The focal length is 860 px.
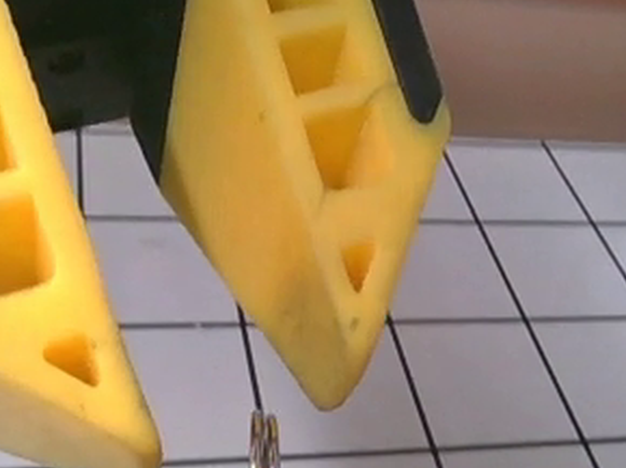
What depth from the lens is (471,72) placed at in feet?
2.600

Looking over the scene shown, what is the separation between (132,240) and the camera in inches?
22.78

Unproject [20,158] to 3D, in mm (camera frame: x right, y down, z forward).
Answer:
(-32, -8, 91)

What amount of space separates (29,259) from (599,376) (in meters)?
0.535

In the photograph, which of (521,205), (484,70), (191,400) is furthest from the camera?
(484,70)

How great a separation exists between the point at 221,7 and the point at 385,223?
0.114ft

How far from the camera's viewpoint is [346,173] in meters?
0.118

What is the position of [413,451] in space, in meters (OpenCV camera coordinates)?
(0.058, 0.128, 0.499)

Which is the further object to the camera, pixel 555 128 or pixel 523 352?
pixel 555 128

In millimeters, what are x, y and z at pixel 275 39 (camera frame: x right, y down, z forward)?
(-5, -24, 108)

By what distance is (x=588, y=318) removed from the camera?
24.29 inches

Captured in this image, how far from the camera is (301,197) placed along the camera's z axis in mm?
104

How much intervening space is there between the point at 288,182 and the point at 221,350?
0.430m

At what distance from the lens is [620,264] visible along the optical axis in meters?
0.671

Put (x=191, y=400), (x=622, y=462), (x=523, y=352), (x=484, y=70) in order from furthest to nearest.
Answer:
(x=484, y=70), (x=523, y=352), (x=622, y=462), (x=191, y=400)

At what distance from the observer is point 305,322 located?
11.0 centimetres

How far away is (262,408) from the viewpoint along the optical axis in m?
0.498

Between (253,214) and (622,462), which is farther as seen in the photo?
(622,462)

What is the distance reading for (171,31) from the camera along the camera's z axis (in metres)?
0.129

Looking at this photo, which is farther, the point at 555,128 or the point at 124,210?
the point at 555,128

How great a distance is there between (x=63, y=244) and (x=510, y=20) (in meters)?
0.730

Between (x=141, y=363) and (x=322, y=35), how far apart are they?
41.9cm

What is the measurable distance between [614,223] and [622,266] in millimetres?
51
